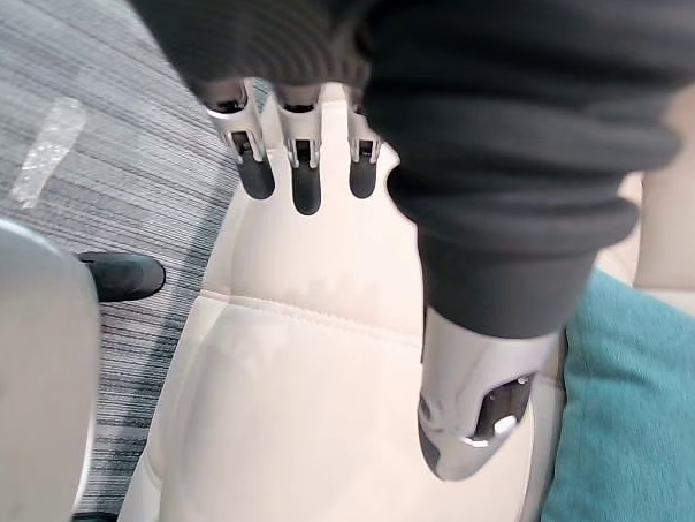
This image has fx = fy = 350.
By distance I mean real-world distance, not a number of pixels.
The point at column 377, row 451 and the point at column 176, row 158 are 21.5 in apart.
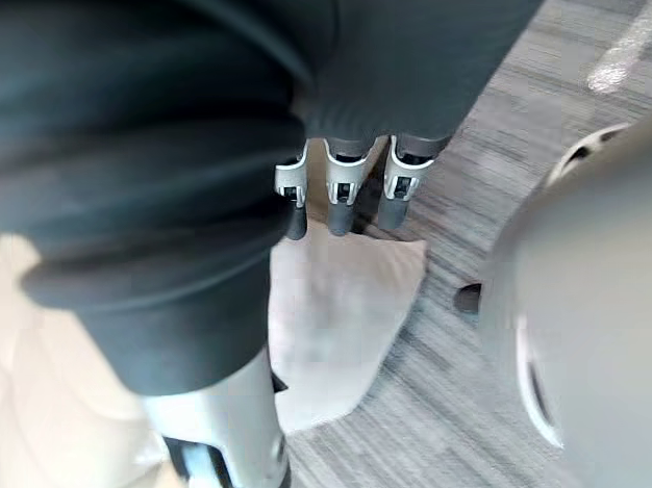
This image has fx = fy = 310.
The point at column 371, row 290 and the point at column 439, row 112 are 15.1 in apart.
